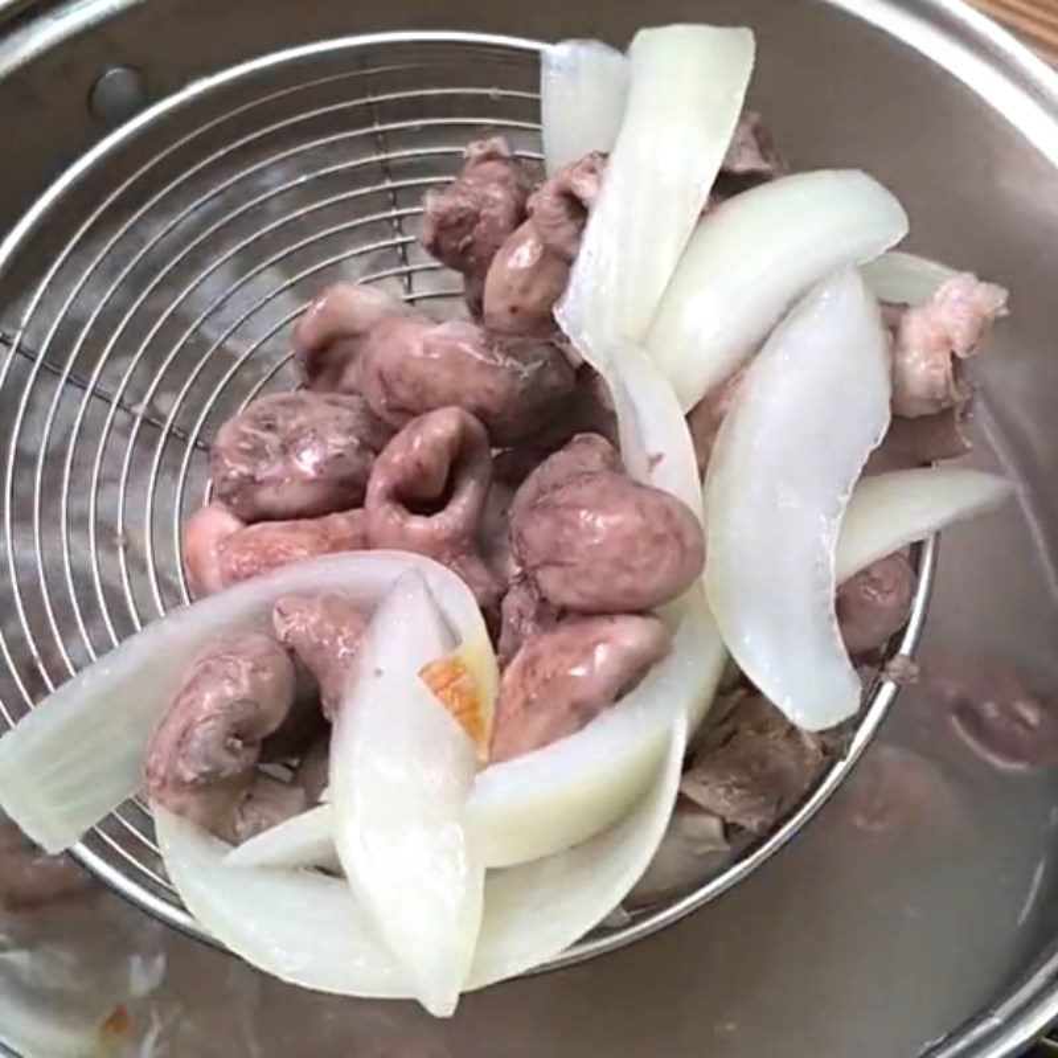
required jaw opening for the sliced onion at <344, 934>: 2.2 cm
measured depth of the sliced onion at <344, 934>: 41.4 cm
